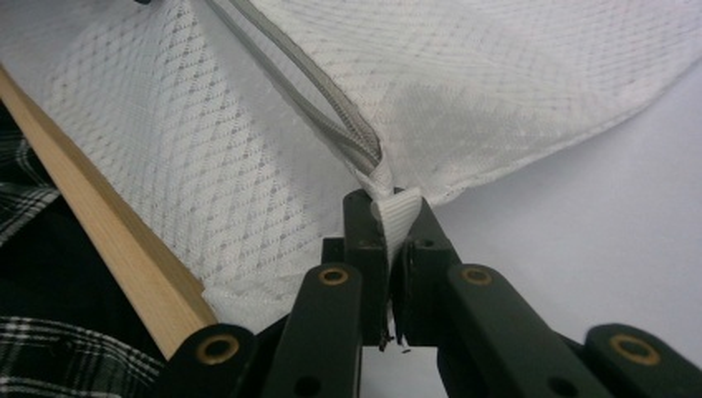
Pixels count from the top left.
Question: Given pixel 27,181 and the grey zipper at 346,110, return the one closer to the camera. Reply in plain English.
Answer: Between pixel 27,181 and the grey zipper at 346,110, the one closer to the camera is the grey zipper at 346,110.

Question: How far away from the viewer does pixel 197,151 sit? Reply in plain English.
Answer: In camera coordinates, pixel 197,151 has a depth of 15.9 cm.

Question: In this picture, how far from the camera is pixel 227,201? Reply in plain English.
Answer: Pixel 227,201 sits 14.9 cm from the camera.

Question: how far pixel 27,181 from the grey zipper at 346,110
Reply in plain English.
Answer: The grey zipper at 346,110 lies at a distance from pixel 27,181 of about 27.6 cm.

